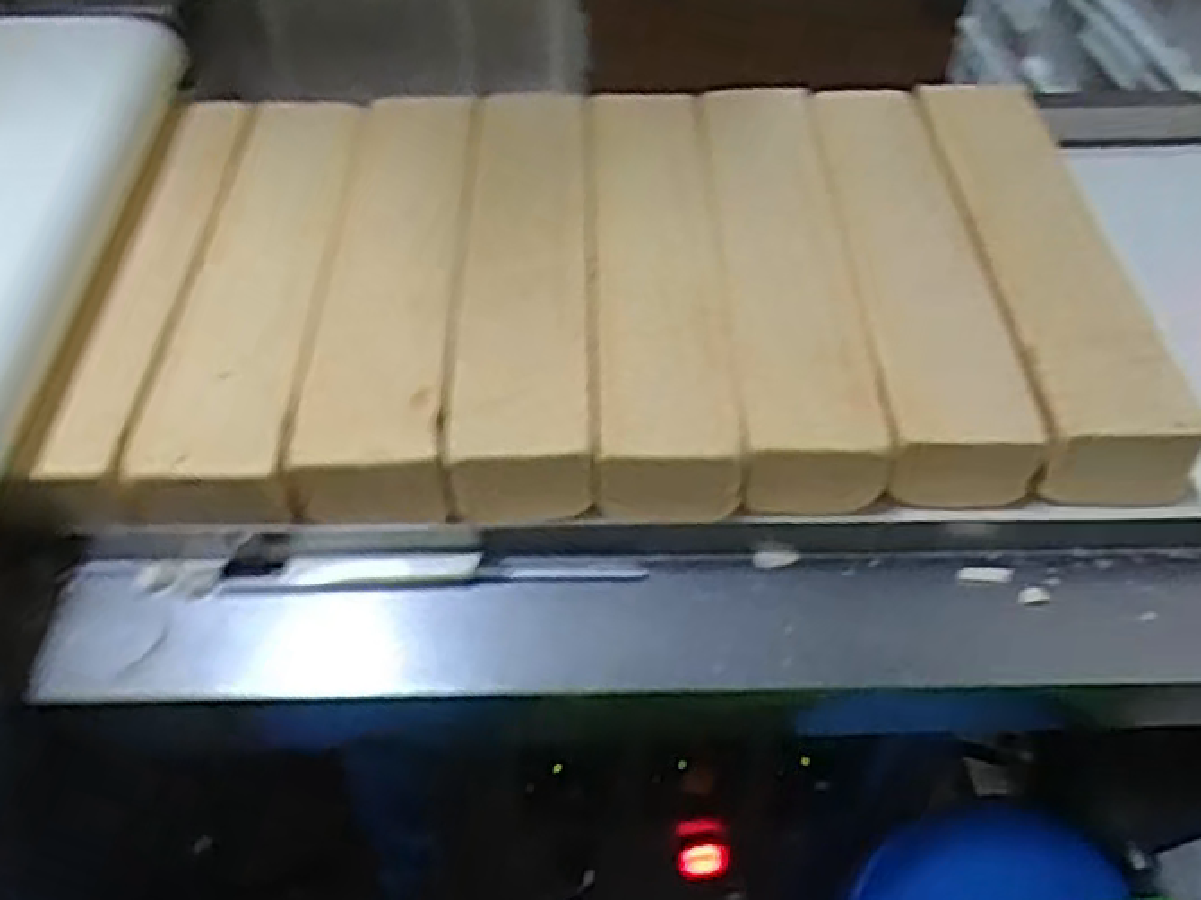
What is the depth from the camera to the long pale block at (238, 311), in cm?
66.9
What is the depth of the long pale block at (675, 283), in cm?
69.2
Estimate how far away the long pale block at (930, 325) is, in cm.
70.4
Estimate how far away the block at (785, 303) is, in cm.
70.0
